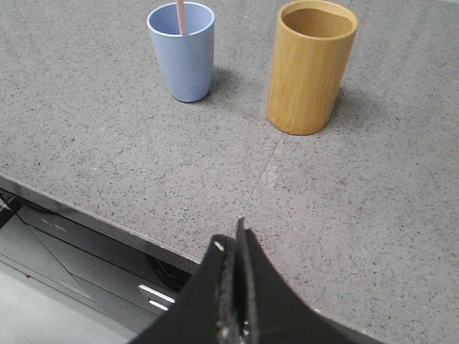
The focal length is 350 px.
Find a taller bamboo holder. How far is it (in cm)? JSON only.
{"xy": [316, 30], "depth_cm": 40.7}
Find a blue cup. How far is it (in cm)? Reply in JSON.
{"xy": [183, 55], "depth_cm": 41.0}
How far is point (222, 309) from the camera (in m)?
0.074
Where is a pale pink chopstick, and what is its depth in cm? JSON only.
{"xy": [179, 14], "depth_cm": 38.7}
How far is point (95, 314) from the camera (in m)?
1.111
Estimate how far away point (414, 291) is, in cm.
31.4
